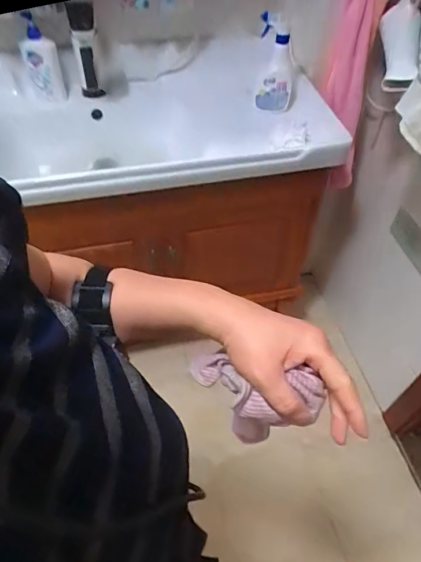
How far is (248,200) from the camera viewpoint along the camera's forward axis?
3.428 feet

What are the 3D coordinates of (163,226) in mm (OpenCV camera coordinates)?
(-113, -131, 1048)

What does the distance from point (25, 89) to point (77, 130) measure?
0.504 ft

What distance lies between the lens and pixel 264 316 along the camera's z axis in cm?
36.8

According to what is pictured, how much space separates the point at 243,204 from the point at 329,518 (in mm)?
936

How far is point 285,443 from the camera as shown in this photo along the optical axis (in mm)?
1373

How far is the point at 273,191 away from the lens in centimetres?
103.2

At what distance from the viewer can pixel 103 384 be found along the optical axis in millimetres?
258

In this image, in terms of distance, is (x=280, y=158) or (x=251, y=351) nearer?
(x=251, y=351)

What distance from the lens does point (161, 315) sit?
39.0 centimetres

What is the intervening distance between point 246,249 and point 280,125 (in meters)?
0.326

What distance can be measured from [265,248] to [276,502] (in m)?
0.763

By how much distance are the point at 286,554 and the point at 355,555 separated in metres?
0.190

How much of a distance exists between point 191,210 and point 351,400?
751 millimetres

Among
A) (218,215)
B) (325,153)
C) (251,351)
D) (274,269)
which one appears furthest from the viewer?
(274,269)

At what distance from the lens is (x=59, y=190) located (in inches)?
33.89

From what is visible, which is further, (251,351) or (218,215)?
(218,215)

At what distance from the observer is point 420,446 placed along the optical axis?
1.396m

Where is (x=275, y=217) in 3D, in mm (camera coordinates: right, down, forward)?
(166, -163, 1101)

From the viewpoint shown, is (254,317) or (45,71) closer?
(254,317)

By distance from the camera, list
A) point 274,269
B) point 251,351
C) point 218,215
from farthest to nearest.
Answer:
point 274,269
point 218,215
point 251,351

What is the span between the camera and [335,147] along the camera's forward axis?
954mm

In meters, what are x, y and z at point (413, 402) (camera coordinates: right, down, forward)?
(0.585, 0.350, 1.239)
